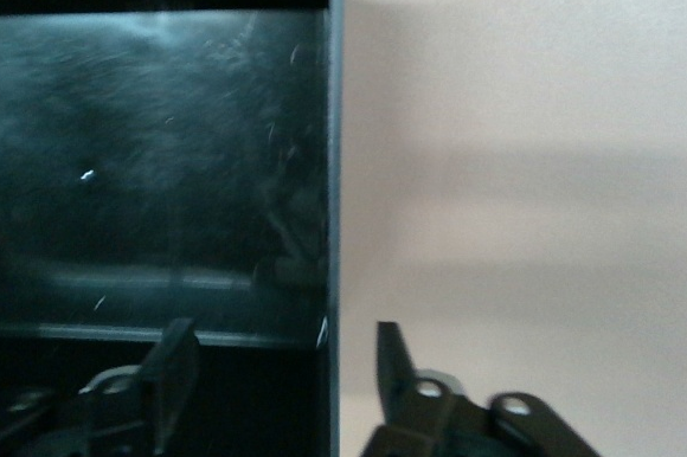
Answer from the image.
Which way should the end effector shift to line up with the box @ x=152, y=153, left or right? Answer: left
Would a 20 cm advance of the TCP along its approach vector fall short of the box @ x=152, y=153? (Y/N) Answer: N
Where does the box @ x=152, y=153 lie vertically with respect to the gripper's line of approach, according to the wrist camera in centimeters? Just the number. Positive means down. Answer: -6.2
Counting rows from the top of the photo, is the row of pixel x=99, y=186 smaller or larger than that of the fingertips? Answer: smaller
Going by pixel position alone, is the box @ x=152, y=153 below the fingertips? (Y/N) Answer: N
